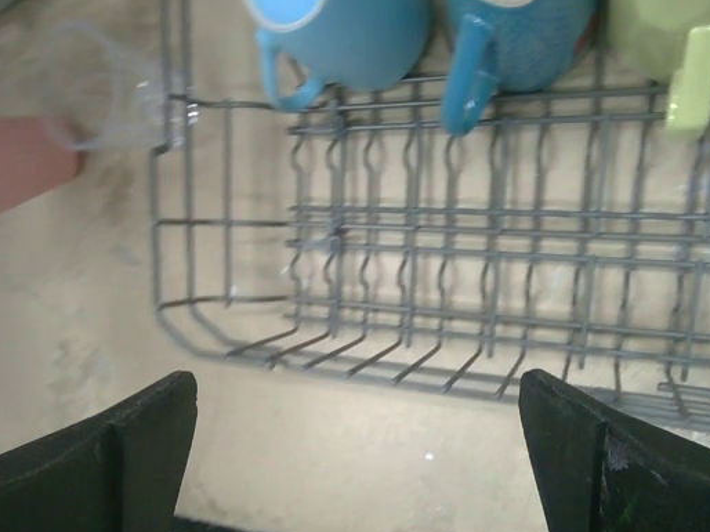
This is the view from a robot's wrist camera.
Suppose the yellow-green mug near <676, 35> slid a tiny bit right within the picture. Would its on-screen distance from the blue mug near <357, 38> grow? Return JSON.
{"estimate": "yes"}

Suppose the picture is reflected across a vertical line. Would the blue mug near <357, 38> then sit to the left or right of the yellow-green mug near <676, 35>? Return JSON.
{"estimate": "right"}

